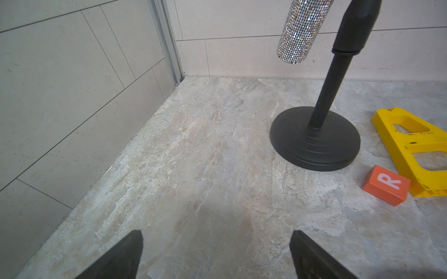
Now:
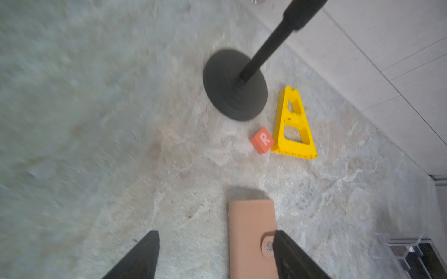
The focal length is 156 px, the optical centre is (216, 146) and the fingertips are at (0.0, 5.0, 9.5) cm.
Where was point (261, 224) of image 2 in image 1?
out of view
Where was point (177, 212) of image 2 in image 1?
out of view
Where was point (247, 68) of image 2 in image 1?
[315, 114]
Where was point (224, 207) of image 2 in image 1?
out of view
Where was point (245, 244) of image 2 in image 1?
out of view
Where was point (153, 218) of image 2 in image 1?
out of view
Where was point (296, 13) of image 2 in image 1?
[347, 42]
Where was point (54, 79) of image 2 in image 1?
[163, 187]
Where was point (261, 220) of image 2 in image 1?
out of view
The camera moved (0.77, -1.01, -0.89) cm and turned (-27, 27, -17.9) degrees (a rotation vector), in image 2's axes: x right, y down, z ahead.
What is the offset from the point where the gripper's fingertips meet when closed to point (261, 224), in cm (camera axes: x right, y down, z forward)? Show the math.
Same point in image 1: out of view, so can't triangulate
Estimated depth ≈ 20.4 cm
Right of the camera ≈ 5.8 cm
Down from the camera ≈ 9.6 cm
Offset = (right, down, depth) - fingertips = (5.8, 9.6, 20.4) - (0.0, 5.0, 9.5) = (5.8, 4.6, 10.9) cm
Between the fingers? no
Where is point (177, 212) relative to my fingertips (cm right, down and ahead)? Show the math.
Same point in image 1: out of view, so can't triangulate
Estimated depth ≈ 17.6 cm
Right of the camera ≈ -4.4 cm
Down from the camera ≈ 7.0 cm
Offset = (right, down, depth) - fingertips = (-4.4, 7.0, 17.6) - (0.0, 5.0, 9.5) = (-4.4, 2.0, 8.1) cm
Between the fingers? no
